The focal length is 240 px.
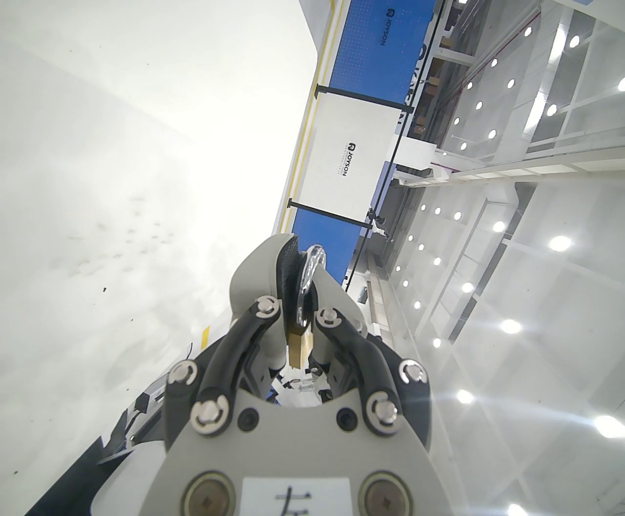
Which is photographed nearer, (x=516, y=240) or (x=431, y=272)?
(x=516, y=240)

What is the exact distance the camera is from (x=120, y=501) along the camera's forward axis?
345 mm

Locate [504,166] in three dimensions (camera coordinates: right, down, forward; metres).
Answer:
(5.447, -2.507, 6.044)

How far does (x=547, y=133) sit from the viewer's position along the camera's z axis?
502.9cm

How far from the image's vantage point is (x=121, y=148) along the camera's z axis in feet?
0.58

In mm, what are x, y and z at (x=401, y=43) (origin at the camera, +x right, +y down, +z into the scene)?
(1079, -2396, 2452)

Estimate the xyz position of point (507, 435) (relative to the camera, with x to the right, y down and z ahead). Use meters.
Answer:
(4.847, 4.221, 5.078)

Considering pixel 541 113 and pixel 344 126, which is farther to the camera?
pixel 541 113

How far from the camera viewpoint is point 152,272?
0.857 ft

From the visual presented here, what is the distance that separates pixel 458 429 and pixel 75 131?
28.653 ft

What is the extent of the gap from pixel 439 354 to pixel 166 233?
8897 millimetres

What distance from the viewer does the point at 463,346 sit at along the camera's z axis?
6723 mm

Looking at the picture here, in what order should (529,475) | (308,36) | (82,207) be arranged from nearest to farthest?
1. (82,207)
2. (308,36)
3. (529,475)

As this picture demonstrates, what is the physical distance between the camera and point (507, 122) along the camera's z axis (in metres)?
6.06

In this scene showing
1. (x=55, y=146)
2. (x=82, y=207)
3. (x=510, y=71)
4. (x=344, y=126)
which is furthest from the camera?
(x=510, y=71)

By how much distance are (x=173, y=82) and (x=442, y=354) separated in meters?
8.92

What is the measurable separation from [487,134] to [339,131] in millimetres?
6770

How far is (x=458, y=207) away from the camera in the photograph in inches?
323.88

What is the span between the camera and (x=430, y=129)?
8.61 m

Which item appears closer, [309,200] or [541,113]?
[309,200]

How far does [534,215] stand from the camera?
5.72m

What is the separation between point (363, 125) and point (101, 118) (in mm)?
3246

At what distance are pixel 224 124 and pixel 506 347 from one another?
7.94 meters
